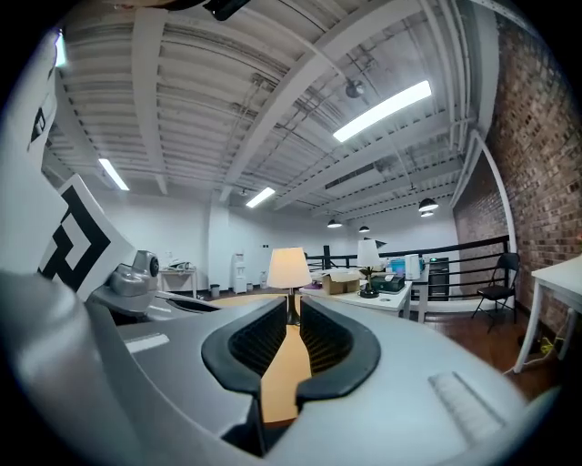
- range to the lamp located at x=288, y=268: 56.3 centimeters
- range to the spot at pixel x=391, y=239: 430.5 centimeters
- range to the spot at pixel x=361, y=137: 203.3 centimeters
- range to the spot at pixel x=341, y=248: 616.5 centimeters
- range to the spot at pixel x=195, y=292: 241.6 centimeters
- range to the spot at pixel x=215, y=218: 356.8 centimeters
